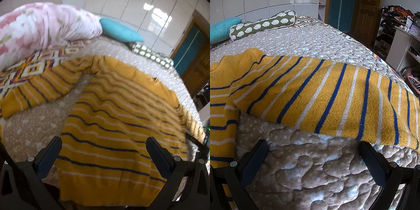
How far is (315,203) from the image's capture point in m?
0.064

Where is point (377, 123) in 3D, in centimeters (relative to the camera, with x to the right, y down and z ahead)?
(6.8, 2.0, 10.3)

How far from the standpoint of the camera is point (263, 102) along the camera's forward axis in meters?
0.123

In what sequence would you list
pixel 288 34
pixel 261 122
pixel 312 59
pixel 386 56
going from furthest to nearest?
pixel 386 56, pixel 288 34, pixel 312 59, pixel 261 122

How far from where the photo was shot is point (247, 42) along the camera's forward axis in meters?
0.340

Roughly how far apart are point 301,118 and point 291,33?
16.35 inches

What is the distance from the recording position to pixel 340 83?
149 millimetres

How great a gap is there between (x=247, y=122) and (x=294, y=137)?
6.2 centimetres

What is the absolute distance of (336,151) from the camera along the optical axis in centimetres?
9.7

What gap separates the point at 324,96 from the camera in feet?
0.440

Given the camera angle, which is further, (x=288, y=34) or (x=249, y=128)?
(x=288, y=34)

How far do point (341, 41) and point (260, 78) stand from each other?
28.7 cm

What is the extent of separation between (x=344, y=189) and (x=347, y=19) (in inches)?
132.88

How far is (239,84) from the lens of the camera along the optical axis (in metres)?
0.139

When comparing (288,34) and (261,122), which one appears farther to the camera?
(288,34)

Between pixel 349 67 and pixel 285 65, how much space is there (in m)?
0.112

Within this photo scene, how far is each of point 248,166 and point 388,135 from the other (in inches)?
5.08

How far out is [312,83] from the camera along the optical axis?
0.147 metres

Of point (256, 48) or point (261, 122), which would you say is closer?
point (261, 122)

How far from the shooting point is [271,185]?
0.239ft

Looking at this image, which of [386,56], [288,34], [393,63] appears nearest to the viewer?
[288,34]

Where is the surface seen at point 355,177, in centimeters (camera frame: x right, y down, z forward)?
(3.8, 6.7, 7.9)

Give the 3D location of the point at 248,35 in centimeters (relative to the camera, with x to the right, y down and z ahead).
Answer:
(-37.7, -41.0, 44.7)
